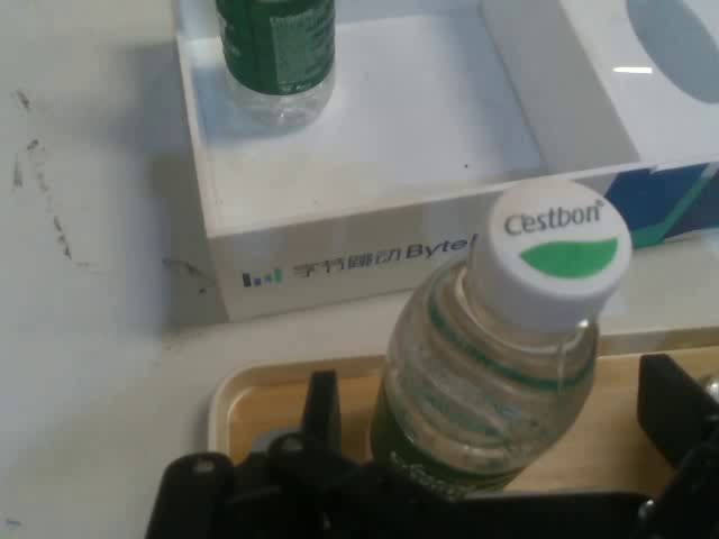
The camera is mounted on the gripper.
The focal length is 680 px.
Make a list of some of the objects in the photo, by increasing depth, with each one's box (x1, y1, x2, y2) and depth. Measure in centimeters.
plastic water bottle: [370, 181, 631, 500]; 16.0 cm
wooden tray: [209, 347, 719, 495]; 31.4 cm
plastic water bottle: [217, 0, 335, 127]; 33.6 cm
white box: [178, 0, 719, 320]; 40.9 cm

